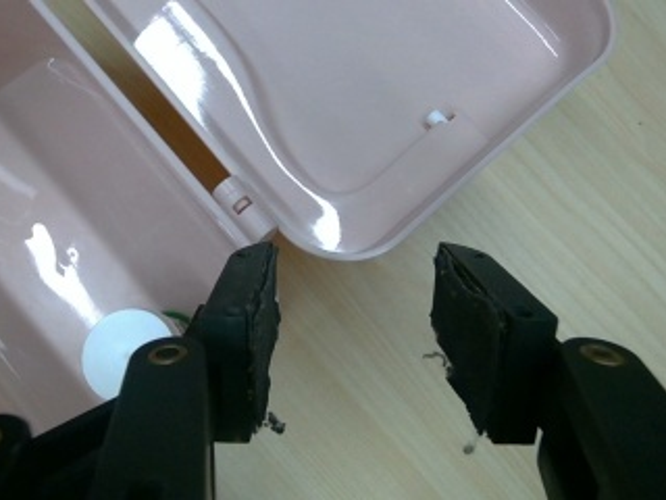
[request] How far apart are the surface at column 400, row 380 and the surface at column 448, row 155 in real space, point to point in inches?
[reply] 5.3
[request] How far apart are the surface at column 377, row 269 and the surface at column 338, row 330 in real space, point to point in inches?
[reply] 1.6
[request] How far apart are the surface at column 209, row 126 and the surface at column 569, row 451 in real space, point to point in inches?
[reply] 5.4
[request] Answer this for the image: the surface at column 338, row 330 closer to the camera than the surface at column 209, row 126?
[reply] Nope.
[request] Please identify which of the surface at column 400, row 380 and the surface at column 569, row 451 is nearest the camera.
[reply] surface at column 569, row 451
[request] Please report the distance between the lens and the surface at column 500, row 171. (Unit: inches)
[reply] 10.7
